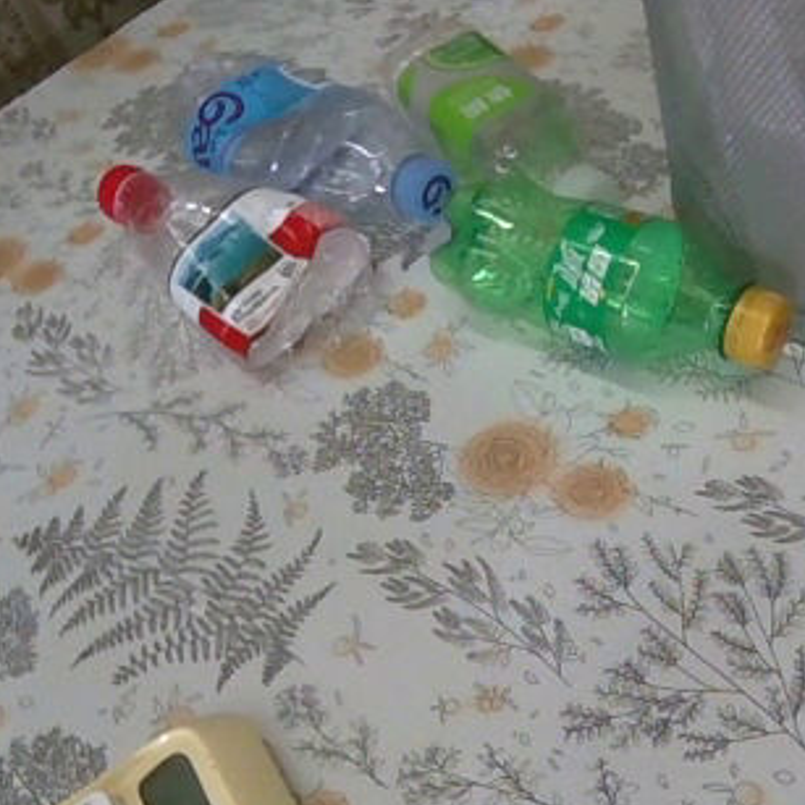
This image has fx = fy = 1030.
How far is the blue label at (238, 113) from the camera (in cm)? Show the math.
Actual size ≈ 7.0 cm
Endpoints: (190, 156), (285, 73)
Size in the image = √((285 − 190)² + (156 − 73)²) = 126 px
Distance from the camera = focal length × actual size / size in the image = 1030 × 7.0 / 126 = 57.2 cm
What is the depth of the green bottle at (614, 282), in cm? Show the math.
Actual size ≈ 5.6 cm
Endpoints: (593, 347), (637, 215)
Size in the image = √((637 − 593)² + (347 − 215)²) = 139 px
Distance from the camera = focal length × actual size / size in the image = 1030 × 5.6 / 139 = 41.5 cm
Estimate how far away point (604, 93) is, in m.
0.580
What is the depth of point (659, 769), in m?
0.344
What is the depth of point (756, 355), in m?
0.403
